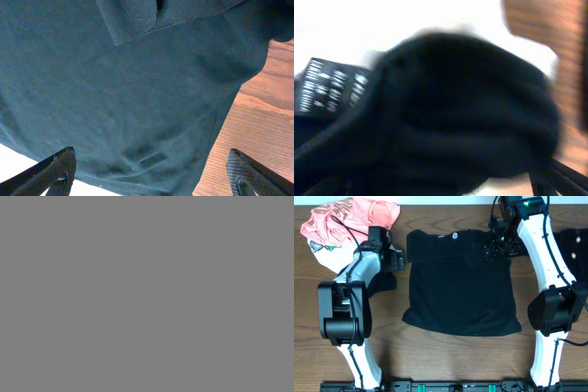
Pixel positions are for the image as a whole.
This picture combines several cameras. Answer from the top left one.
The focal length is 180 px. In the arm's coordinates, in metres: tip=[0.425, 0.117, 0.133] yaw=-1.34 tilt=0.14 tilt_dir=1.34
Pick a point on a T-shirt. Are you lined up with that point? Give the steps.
T-shirt: at (115, 93)
Where the gripper would land: (165, 84)
Error right in the image ≈ -0.068 m
Error up in the image ≈ -0.016 m
Image right, in the arm's axes = (cos(yaw), sin(yaw)) = (cos(-1.34), sin(-1.34)) = (0.229, -0.973)
Image up, in the arm's axes = (-sin(yaw), cos(yaw)) = (0.973, 0.229)
Move = error right × image right + error up × image up = -0.068 × (0.229, -0.973) + (-0.016) × (0.973, 0.229) = (-0.031, 0.062) m
Goal = tip + move = (0.425, 0.117) + (-0.031, 0.062) = (0.394, 0.179) m
Length of the move = √((-0.031)² + 0.062²) = 0.069 m
Lined up (within 0.02 m)? 0.069 ≥ 0.02, so no
